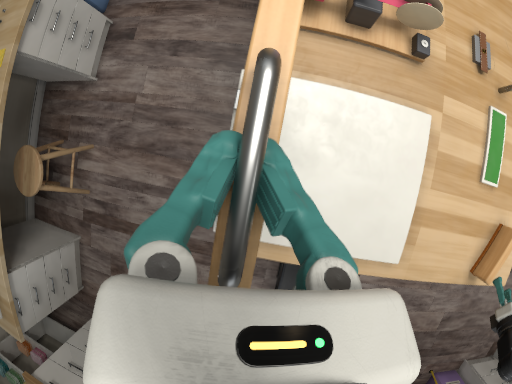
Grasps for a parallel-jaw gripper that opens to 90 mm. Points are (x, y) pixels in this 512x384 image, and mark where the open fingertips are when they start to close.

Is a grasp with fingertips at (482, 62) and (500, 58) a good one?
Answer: No

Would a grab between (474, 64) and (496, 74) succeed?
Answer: No

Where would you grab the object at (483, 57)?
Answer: [[468, 46], [491, 56]]

